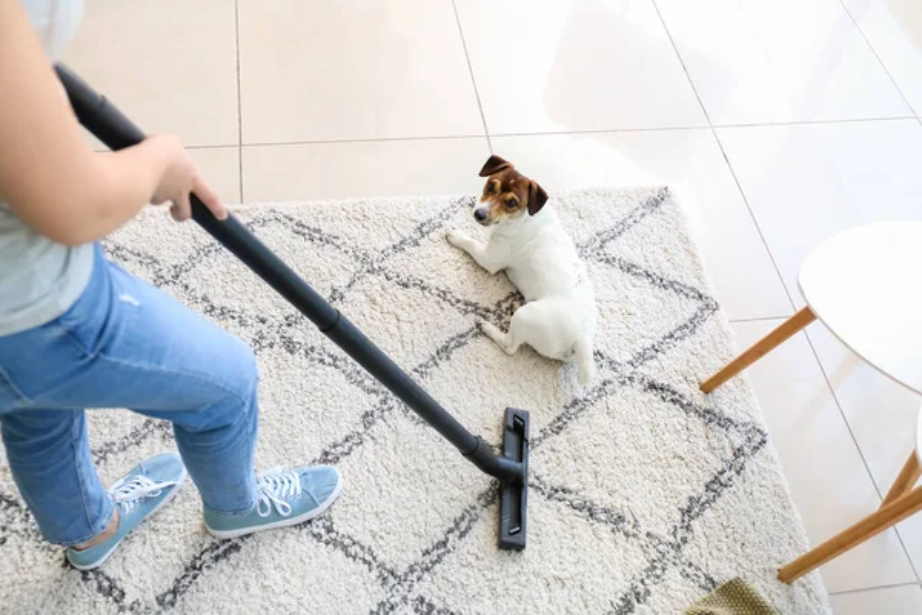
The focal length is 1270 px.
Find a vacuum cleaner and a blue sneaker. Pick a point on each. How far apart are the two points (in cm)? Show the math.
Vacuum cleaner: at (337, 323), depth ≈ 185.8 cm
Blue sneaker: at (280, 501), depth ≈ 223.0 cm
Offset across the image ≈ 34.6 cm
Depth offset = 223.0 − 185.8 = 37.2 cm
Distance = √(offset across the image² + depth offset²) = √(34.6² + 37.2²) = 50.8 cm
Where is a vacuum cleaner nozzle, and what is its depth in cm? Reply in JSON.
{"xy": [515, 486], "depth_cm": 234.6}
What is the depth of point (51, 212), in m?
1.458
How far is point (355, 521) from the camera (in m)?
2.297
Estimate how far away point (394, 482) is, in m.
2.353
